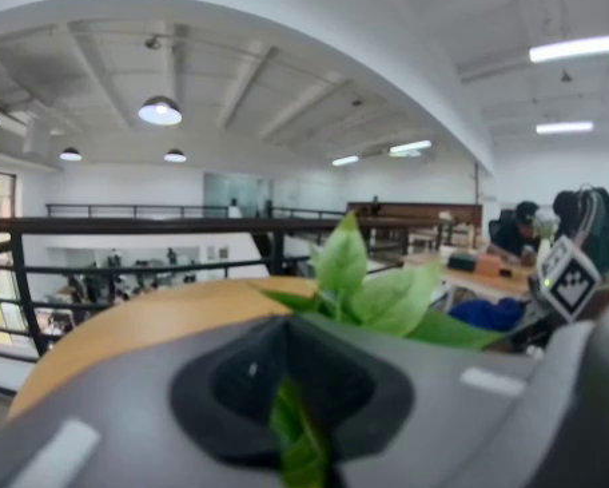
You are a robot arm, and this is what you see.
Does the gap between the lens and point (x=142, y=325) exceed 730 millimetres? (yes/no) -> No
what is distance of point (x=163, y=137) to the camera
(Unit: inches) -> Roughly 178.4 inches from the viewpoint.
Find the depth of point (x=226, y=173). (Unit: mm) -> Point (x=226, y=173) sits about 5886 millimetres away.
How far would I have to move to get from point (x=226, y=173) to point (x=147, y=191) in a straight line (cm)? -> Just about 251.2 centimetres.
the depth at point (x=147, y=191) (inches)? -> 183.8 inches, roughly.
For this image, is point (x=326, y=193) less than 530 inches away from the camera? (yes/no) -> Yes
